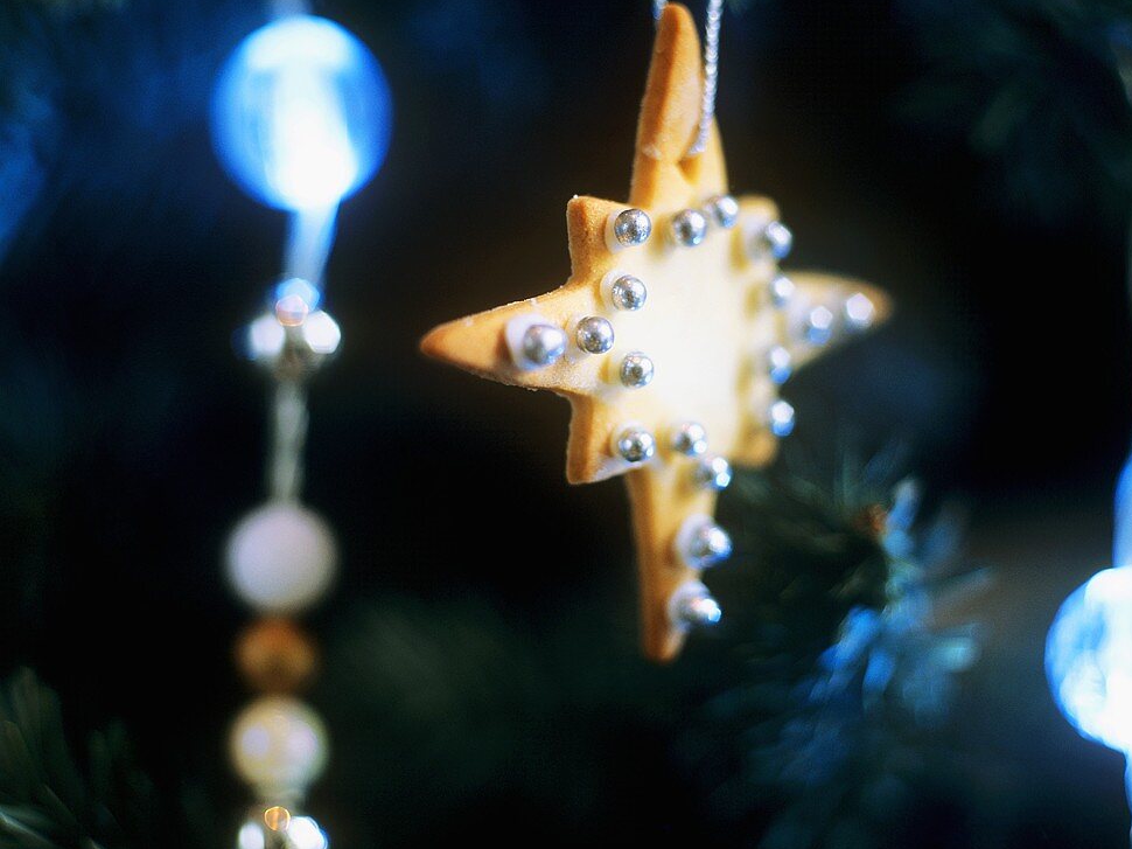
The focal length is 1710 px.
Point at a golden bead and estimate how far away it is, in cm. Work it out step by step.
Pixel: (274, 655)
Opposite edges: (236, 639), (315, 673)
Span in the image = sqrt((315 - 236)**2 + (673 - 639)**2) = 86 px
Real span ~ 1.3 cm
Distance = focal length * real span / span in the image = 1710 * 1.3 / 86 = 25.8 cm
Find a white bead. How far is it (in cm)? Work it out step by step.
Pixel: (281, 557)
Opposite edges: (233, 589), (328, 527)
Span in the image = sqrt((328 - 233)**2 + (589 - 527)**2) = 113 px
Real span ~ 1.6 cm
Distance = focal length * real span / span in the image = 1710 * 1.6 / 113 = 24.2 cm
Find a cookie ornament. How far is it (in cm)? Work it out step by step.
Pixel: (669, 338)
Opposite edges: (654, 656), (684, 9)
Span in the image = sqrt((684 - 654)**2 + (656 - 9)**2) = 648 px
Real span ~ 7.6 cm
Distance = focal length * real span / span in the image = 1710 * 7.6 / 648 = 20.1 cm
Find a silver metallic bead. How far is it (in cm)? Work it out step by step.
Pixel: (280, 844)
Opposite edges: (236, 846), (329, 844)
Span in the image = sqrt((329 - 236)**2 + (846 - 844)**2) = 93 px
Real span ~ 1.1 cm
Distance = focal length * real span / span in the image = 1710 * 1.1 / 93 = 20.2 cm
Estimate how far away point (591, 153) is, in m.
0.251
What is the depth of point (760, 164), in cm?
25.7
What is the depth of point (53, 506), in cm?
24.6
